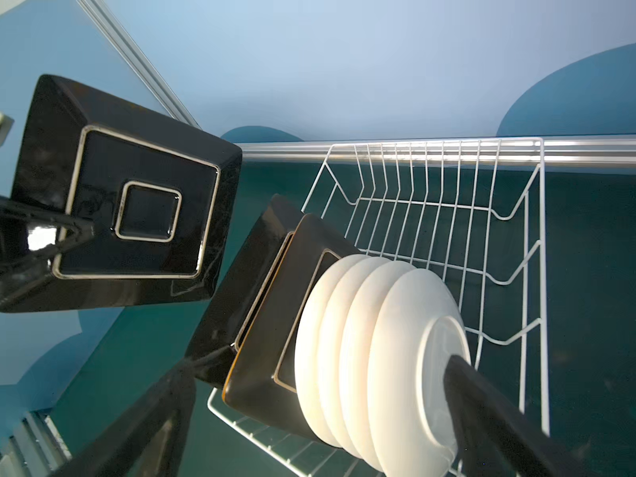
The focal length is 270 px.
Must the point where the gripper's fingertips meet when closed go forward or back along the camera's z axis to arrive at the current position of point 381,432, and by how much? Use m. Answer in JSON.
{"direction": "forward", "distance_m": 0.136}

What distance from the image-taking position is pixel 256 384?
0.255 metres

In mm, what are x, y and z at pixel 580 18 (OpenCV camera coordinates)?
(314, -245, 303)

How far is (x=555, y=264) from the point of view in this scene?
0.387 metres

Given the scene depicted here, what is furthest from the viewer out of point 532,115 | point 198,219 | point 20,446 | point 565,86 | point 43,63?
point 20,446

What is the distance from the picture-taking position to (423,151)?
46.3 centimetres

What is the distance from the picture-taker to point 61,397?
600mm

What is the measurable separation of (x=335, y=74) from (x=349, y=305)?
1.345 feet

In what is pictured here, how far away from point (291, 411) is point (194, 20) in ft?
2.171

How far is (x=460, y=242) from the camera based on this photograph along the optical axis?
44.5cm

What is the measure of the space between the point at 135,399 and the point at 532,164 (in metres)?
0.790

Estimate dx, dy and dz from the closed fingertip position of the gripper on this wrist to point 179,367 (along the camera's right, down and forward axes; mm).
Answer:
(-43, -4, -8)

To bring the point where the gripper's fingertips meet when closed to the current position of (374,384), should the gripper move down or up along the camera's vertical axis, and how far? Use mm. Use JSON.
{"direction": "down", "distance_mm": 71}

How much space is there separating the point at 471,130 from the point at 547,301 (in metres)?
0.277

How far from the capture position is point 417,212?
0.499 meters

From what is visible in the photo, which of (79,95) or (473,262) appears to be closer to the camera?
(79,95)

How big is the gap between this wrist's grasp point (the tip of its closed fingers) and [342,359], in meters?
0.168

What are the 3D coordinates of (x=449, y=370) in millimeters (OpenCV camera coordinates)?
(45, 41, 95)

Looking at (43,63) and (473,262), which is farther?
(43,63)

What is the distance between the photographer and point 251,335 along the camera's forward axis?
26.1 centimetres

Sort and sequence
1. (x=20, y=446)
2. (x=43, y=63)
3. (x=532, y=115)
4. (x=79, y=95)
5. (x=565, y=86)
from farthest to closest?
(x=20, y=446) → (x=43, y=63) → (x=532, y=115) → (x=565, y=86) → (x=79, y=95)

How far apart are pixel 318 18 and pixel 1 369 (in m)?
0.902

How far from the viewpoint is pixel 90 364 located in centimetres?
62.2

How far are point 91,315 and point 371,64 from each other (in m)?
0.845

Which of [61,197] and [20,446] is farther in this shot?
[20,446]

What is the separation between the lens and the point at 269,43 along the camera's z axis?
0.486m

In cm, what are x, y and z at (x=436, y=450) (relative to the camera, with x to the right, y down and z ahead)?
(10.7, 17.9, 25.8)
